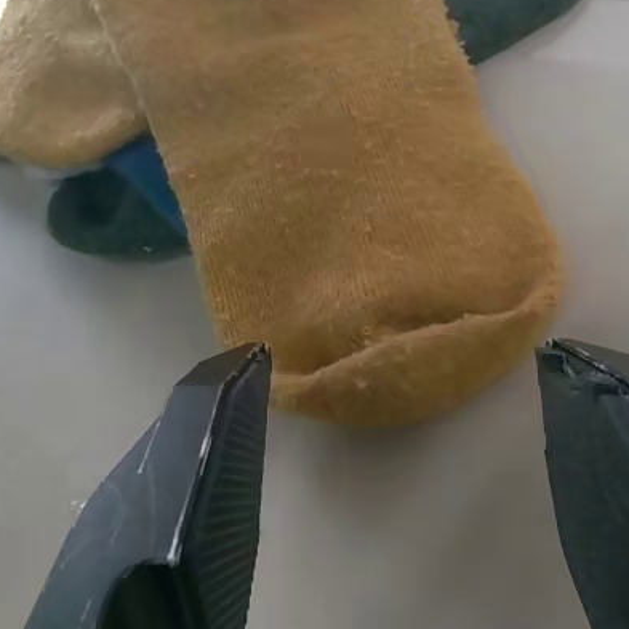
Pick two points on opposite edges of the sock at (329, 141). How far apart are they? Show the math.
Real span ~ 7.2 cm
Opposite edges: (179, 197), (476, 87)
Span in the image = sqrt((476 - 179)**2 + (197 - 87)**2) = 317 px
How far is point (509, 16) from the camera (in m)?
0.17
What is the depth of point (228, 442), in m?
0.07
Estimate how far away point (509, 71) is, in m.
0.18
